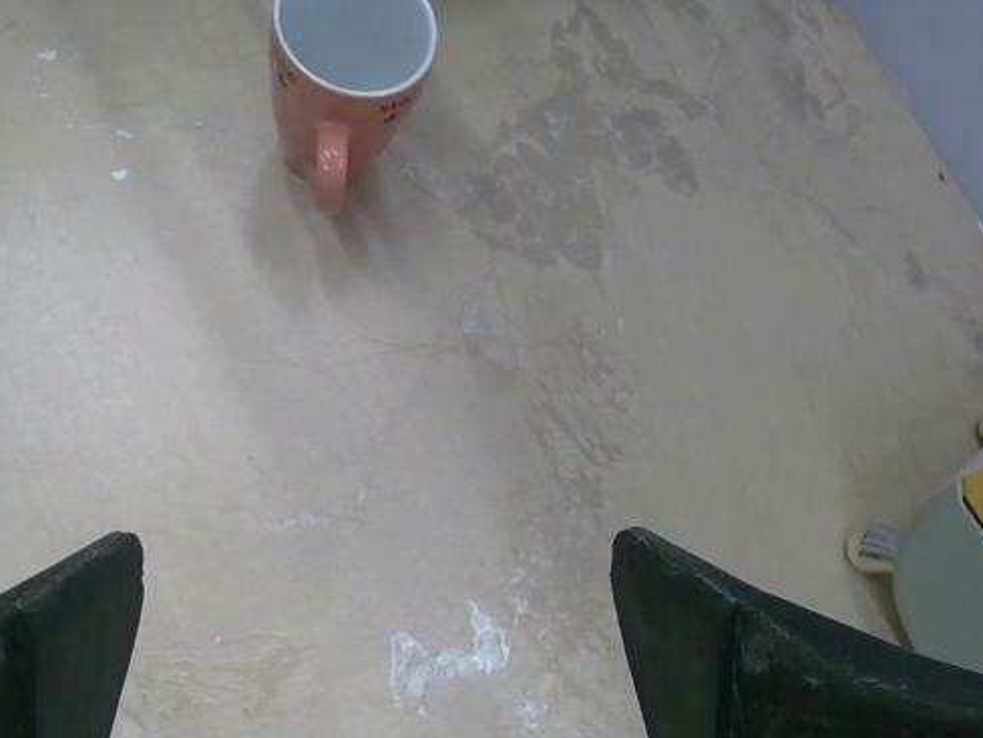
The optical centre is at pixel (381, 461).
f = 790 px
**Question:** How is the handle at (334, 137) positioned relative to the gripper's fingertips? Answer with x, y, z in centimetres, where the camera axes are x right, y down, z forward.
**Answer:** (-1.8, -14.9, 17.4)

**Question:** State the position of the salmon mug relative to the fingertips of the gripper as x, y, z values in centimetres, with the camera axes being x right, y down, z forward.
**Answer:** (-1.0, -20.5, 19.8)

